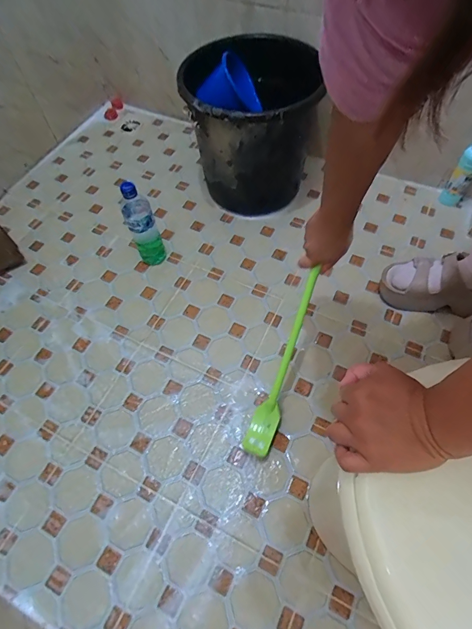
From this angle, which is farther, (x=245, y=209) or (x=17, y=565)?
(x=245, y=209)

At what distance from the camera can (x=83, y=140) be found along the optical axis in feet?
3.882

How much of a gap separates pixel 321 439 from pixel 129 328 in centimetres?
48.9

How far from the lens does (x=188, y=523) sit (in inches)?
24.08

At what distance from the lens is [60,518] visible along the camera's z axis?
24.59 inches

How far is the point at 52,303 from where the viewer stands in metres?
0.854

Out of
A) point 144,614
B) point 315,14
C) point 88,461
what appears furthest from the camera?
point 315,14

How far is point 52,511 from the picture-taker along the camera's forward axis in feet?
2.066

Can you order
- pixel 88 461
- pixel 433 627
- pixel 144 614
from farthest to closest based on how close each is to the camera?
pixel 88 461 → pixel 144 614 → pixel 433 627

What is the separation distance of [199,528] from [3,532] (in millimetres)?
352

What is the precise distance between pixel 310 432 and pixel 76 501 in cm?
45.9

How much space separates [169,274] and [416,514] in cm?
73.4

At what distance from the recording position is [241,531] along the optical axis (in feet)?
1.969

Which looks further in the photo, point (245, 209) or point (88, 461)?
point (245, 209)

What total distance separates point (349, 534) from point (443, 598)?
75 millimetres

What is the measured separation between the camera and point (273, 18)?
0.833 metres

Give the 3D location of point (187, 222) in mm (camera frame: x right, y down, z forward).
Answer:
(-136, -257, 981)

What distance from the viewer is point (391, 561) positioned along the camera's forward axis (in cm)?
27.7

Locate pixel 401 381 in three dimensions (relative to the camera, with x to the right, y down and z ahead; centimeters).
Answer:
(14.5, 5.9, 30.3)

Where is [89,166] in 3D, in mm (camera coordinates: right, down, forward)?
(-458, -463, 1106)

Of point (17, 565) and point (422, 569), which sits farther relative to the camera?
point (17, 565)

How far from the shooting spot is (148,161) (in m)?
1.112

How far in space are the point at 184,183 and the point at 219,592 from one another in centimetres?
98.8
